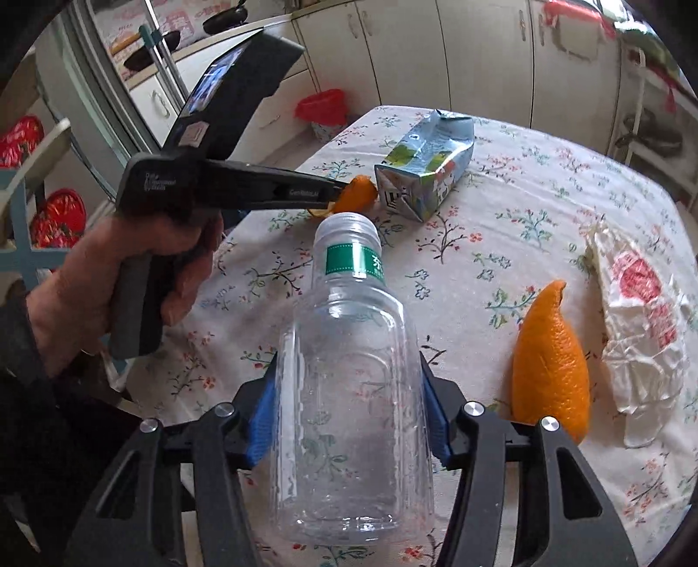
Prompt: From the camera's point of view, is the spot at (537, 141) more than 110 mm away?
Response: yes

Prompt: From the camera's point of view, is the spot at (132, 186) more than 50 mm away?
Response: yes

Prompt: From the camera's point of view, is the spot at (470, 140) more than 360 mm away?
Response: no

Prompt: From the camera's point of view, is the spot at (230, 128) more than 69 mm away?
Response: yes

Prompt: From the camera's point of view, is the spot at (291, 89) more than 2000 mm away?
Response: no

